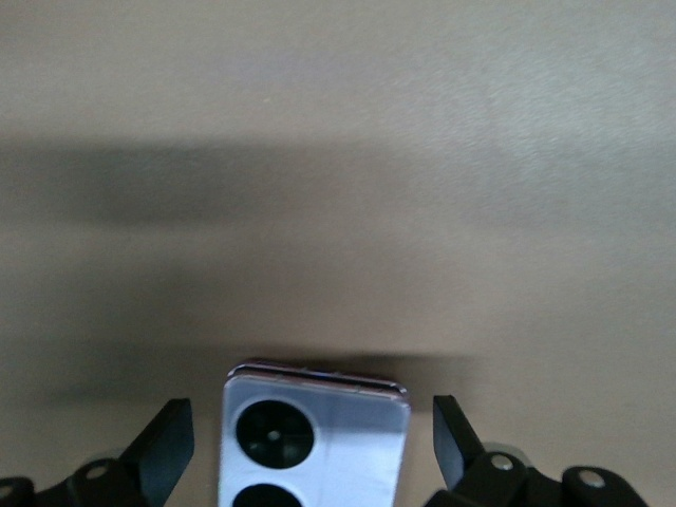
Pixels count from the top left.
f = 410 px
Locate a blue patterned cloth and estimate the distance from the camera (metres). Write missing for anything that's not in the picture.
missing
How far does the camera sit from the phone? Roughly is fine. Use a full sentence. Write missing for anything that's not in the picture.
Measured from the camera, the phone is 0.16 m away.
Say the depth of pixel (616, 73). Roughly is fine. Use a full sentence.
Measured from the camera, pixel (616, 73) is 0.14 m away.
